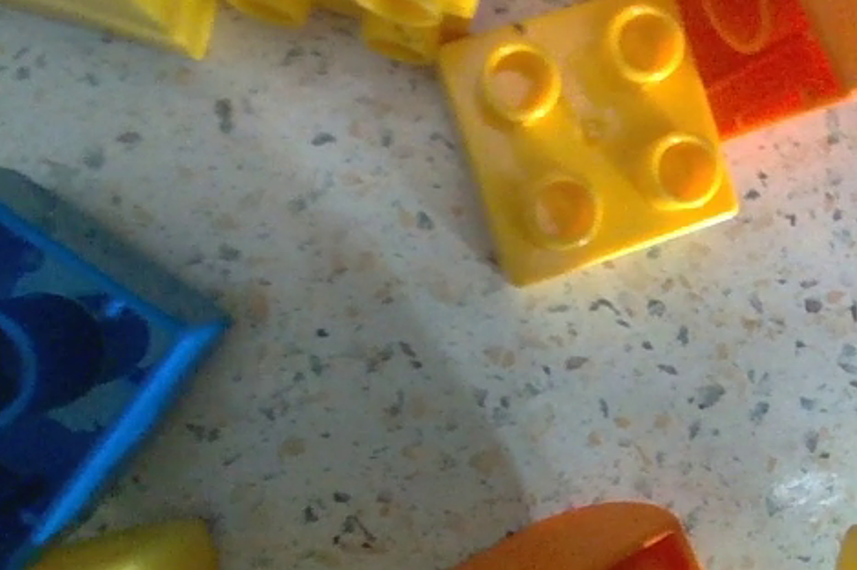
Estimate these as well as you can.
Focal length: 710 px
<question>Would a person facing the camera see the yellow lego located at (583,121) to the left of the small blue lego located at (64,340)?</question>
<answer>Yes</answer>
<question>If the arms must not cross, with one working from the image's left and the other from its right, which object goes to the left arm, the small blue lego located at (64,340) or the yellow lego located at (583,121)?</question>
<answer>The small blue lego</answer>
